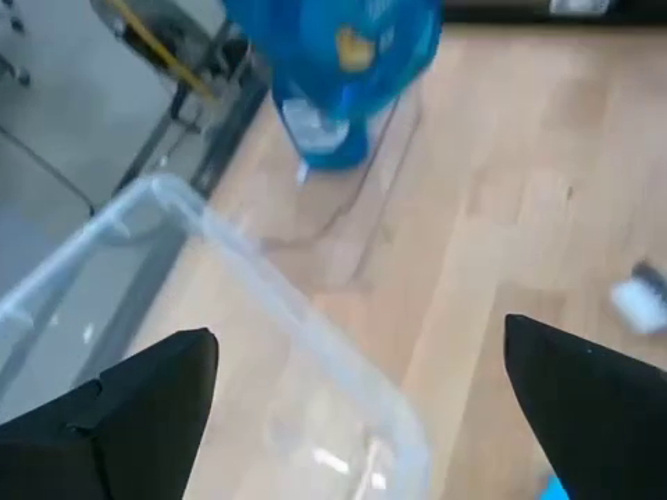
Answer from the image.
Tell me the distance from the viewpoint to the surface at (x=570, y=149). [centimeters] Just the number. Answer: 39.8
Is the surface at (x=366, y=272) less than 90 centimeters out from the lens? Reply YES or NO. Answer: YES.
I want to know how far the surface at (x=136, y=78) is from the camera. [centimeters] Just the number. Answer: 213.7
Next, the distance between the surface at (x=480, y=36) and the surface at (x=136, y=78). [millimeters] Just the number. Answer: 2078
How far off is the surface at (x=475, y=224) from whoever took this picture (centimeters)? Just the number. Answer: 38.7
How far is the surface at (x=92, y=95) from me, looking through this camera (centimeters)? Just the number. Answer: 217.0
